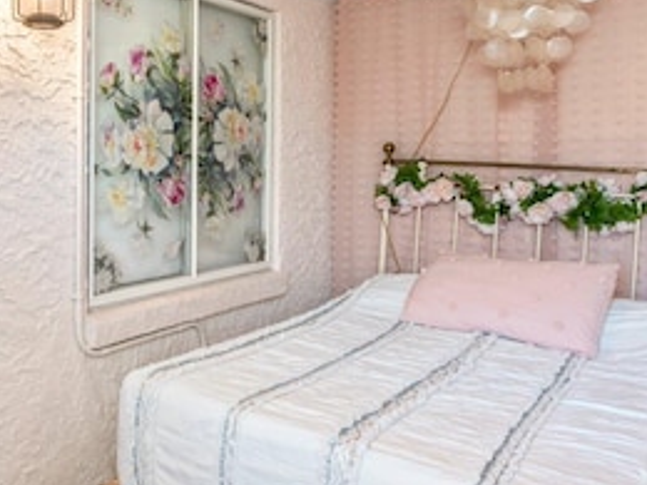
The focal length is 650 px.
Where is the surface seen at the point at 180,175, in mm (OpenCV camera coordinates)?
(-608, -283, 2704)

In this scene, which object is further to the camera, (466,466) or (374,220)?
(374,220)

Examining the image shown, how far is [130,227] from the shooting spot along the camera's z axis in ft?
8.17

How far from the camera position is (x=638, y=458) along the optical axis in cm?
177

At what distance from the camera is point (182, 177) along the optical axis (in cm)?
272

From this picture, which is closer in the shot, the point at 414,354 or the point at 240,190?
the point at 414,354

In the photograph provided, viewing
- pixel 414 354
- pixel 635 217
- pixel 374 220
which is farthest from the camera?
pixel 374 220

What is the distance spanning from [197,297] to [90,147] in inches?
32.1

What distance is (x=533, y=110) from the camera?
320 cm

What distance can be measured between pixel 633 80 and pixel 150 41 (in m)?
1.95

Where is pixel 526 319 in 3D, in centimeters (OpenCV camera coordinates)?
(67, 25, 269)

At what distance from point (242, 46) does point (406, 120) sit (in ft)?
3.04

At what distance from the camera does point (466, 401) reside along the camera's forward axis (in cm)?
205

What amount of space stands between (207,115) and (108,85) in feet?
1.95

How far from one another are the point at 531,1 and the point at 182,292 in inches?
68.3

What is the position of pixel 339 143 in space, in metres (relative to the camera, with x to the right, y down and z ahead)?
(0.05, -0.54, 3.62)

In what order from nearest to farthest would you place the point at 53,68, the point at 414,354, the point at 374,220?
the point at 53,68, the point at 414,354, the point at 374,220

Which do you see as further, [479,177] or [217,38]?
[479,177]

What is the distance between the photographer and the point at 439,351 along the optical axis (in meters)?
2.50

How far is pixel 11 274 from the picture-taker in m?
1.88

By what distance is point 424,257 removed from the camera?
3468 millimetres

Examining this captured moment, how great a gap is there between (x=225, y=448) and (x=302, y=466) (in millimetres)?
219

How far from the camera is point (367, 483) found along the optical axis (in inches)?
62.8
